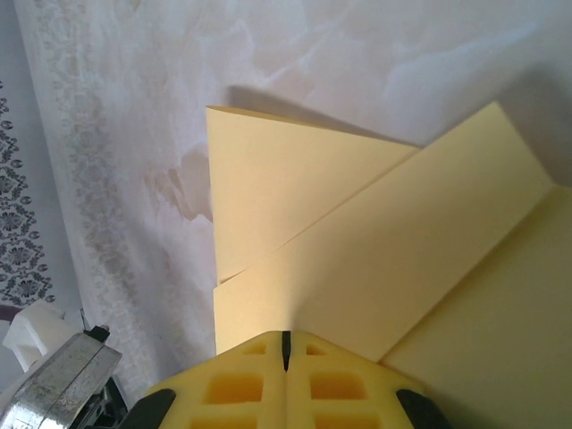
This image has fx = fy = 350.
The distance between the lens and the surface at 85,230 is 38.4cm.
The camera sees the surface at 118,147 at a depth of 20.3cm.
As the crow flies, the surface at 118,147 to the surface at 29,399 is 13.1cm.
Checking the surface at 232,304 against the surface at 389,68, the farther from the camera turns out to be the surface at 232,304.
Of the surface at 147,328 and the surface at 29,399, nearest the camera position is the surface at 29,399.
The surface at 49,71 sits 34.9cm from the camera.
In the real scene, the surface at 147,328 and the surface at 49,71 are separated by 28.6cm, point to point.
